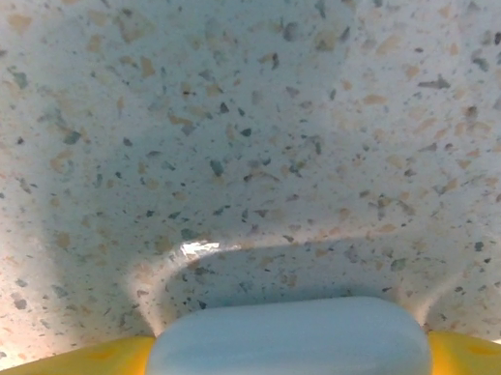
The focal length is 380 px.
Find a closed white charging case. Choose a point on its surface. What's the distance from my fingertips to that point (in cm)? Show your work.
Where the fingertips would meet: pixel (287, 350), depth ≈ 9.3 cm
Closed white charging case: pixel (285, 360), depth ≈ 7.2 cm
Ahead = object depth - fingertip depth = 7.2 - 9.3 = -2.1 cm
Right of the fingertips ≈ -0.1 cm
Down from the fingertips ≈ -0.6 cm
Straight-line distance = √(ahead² + right² + down²) = √((-2.1)² + (-0.1)² + (-0.6)²) = 2.2 cm
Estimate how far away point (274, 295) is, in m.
0.085
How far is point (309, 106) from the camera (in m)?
0.067
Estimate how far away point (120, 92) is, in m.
0.064
